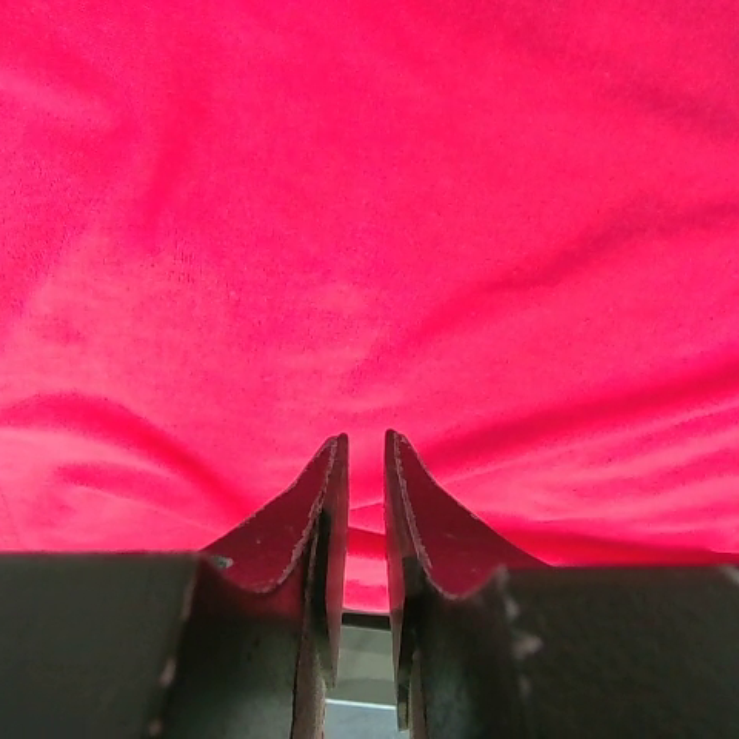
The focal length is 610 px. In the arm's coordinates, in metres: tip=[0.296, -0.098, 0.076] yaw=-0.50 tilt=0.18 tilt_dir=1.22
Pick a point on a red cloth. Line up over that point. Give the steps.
Red cloth: at (205, 237)
Spot straight below the gripper: (370, 297)
Gap right in the image ~ -0.051 m
Gap up in the image ~ 0.022 m
Image right, in the arm's axes = (cos(yaw), sin(yaw)) = (cos(-0.50), sin(-0.50)) = (0.878, -0.479)
Image up, in the arm's axes = (-sin(yaw), cos(yaw)) = (0.479, 0.878)
Move = gap right * image right + gap up * image up = -0.051 * (0.878, -0.479) + 0.022 * (0.479, 0.878) = (-0.034, 0.044) m
Goal = tip + move = (0.296, -0.098) + (-0.034, 0.044) = (0.262, -0.054) m
Length of the move = sqrt((-0.034)**2 + 0.044**2) = 0.056 m
Already lined up (within 0.02 m)? 0.056 >= 0.02, so no
